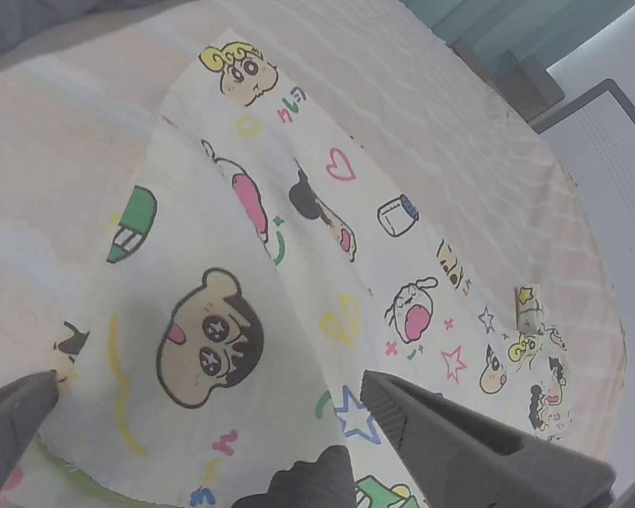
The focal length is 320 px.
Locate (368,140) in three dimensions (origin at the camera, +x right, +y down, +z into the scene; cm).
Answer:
(4.2, -8.7, 25.1)

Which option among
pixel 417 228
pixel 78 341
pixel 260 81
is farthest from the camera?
pixel 417 228

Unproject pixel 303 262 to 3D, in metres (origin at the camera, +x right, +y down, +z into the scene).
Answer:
(-0.006, 0.004, 0.147)

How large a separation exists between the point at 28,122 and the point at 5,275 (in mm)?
64

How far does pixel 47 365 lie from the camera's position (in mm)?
67

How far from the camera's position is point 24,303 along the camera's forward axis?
68 millimetres

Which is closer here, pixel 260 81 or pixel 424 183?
pixel 260 81

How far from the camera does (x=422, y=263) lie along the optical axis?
0.226 meters

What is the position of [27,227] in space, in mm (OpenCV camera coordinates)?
(-91, -7, 75)

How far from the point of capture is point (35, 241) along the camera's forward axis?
7.5cm

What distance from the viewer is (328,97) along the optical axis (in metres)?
0.237

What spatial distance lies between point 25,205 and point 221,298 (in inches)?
3.01

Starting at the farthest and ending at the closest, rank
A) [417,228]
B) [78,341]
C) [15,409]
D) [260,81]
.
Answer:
[417,228]
[260,81]
[78,341]
[15,409]

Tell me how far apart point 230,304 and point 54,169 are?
0.082m

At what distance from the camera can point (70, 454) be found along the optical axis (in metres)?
0.064

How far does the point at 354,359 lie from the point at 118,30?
0.686ft

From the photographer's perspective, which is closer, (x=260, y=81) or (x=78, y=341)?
(x=78, y=341)

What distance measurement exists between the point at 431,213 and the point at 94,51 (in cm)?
27.1

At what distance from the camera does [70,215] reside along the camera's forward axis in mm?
85

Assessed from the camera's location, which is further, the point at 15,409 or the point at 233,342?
the point at 233,342

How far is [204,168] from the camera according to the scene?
0.119 metres

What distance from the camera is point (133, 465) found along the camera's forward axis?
2.97 inches

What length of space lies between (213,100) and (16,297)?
0.124 m
